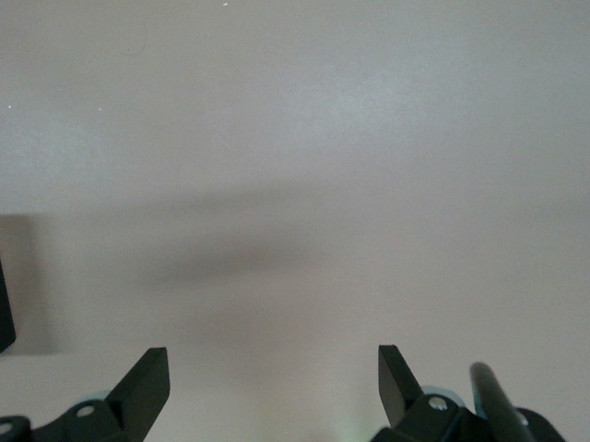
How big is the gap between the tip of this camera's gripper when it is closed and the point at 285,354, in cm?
47.6

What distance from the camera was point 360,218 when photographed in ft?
1.819

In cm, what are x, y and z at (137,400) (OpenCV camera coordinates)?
(-5.4, 6.1, 12.0)

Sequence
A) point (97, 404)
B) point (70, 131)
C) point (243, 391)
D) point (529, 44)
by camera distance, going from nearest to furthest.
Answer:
point (97, 404)
point (529, 44)
point (70, 131)
point (243, 391)

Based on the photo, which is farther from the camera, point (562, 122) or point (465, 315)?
point (465, 315)

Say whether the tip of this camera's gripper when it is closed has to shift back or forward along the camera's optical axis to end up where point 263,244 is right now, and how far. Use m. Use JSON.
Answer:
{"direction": "forward", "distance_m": 0.404}

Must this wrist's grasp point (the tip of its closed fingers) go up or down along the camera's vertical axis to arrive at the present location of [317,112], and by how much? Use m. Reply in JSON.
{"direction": "up", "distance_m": 0.220}

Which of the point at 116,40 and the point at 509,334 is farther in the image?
the point at 509,334

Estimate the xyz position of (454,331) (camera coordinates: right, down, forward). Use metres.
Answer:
(0.264, 0.184, 0.593)

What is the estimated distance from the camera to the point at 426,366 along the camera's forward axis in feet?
1.999

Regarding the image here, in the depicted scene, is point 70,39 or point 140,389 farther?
point 70,39

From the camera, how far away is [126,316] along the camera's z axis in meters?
0.601

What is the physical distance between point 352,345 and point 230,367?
0.707 ft

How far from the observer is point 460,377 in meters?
0.612

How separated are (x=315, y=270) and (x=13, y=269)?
0.501 meters

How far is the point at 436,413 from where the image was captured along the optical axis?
0.328 ft

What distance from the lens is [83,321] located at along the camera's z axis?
60.5 centimetres

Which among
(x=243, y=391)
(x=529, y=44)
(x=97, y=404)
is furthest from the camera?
(x=243, y=391)

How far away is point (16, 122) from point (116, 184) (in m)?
0.172

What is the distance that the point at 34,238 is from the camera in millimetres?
574

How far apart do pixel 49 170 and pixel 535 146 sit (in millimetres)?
738

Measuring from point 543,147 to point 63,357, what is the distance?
0.857 meters

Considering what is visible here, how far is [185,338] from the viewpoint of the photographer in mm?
607

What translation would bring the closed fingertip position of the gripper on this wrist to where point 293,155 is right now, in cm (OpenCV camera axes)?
(0.5, -16.1, 37.1)

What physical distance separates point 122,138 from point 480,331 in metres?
0.652

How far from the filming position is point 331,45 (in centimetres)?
49.9

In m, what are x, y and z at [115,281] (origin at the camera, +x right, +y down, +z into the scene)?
(-0.301, 0.098, 0.587)
